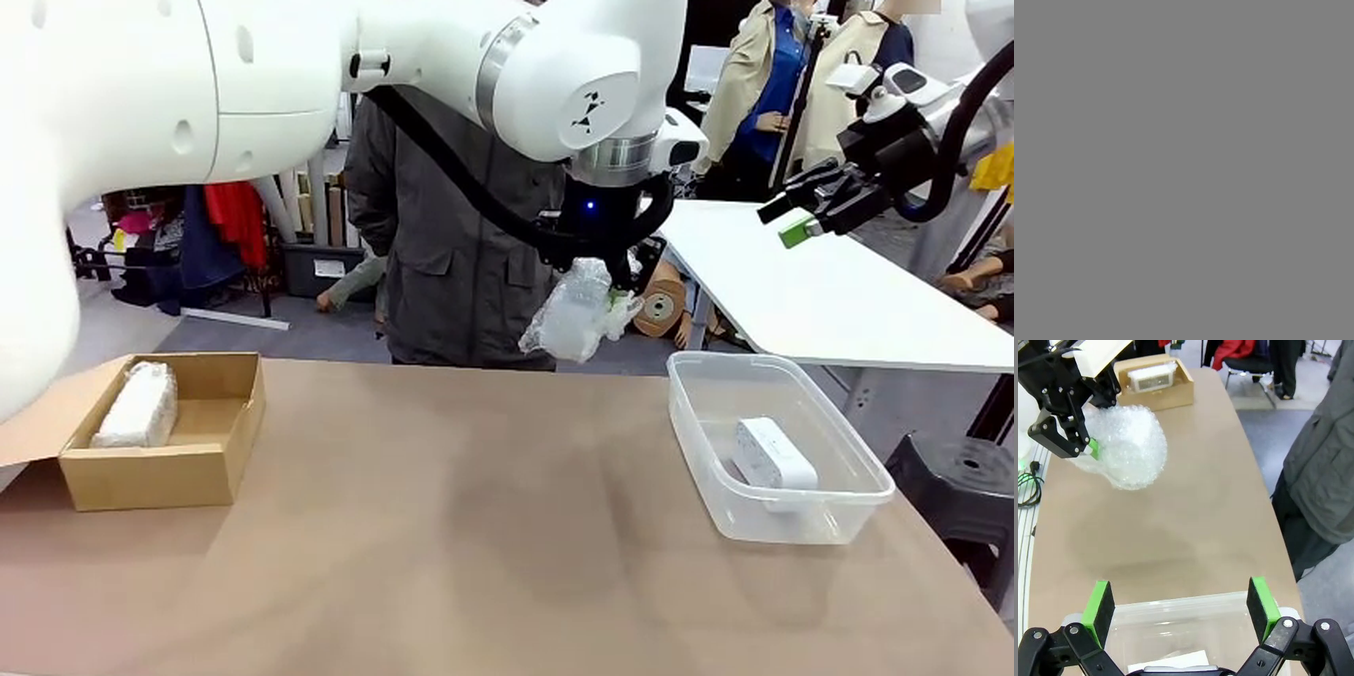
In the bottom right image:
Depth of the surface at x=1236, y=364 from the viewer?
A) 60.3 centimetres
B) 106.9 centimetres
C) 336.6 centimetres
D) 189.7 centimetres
D)
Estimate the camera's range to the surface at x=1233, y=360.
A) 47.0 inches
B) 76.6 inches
B)
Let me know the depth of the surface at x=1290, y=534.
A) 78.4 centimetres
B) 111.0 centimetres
A)
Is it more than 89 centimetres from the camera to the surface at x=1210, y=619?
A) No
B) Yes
A)
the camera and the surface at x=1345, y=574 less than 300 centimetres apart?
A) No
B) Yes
B)
